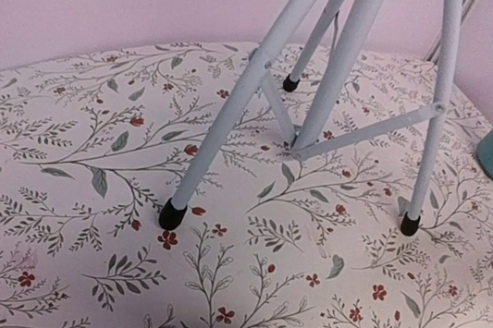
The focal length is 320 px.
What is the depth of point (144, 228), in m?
0.262
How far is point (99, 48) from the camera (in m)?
0.400
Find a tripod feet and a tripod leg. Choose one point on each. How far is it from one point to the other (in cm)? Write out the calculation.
Tripod feet: at (170, 217), depth ≈ 25.3 cm
Tripod leg: at (452, 5), depth ≈ 14.4 cm
Difference across the image ≈ 24.0 cm
Depth difference = 25.3 − 14.4 = 10.9 cm
Total distance = √(difference across the image² + depth difference²) = √(24.0² + 10.9²) = 26.4 cm
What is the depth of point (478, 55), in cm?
55.4
